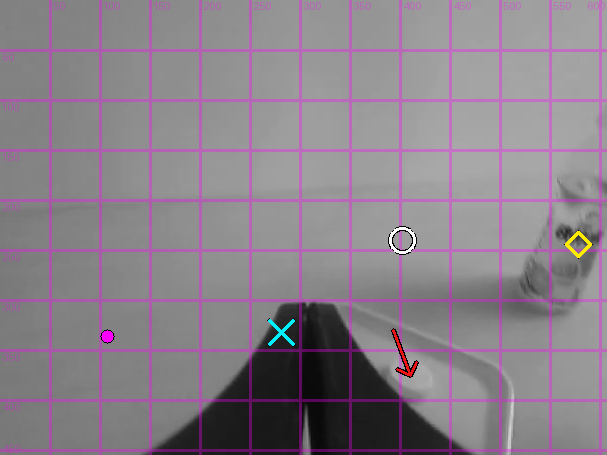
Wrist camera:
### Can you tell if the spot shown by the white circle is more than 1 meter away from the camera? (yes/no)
no

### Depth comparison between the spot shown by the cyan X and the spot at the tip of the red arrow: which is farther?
the spot at the tip of the red arrow

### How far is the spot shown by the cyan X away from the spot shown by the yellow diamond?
0.503 meters

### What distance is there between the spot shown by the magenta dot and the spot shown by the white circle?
0.384 meters

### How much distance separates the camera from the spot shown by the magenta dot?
0.466 meters

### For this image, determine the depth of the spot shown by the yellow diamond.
0.512 meters

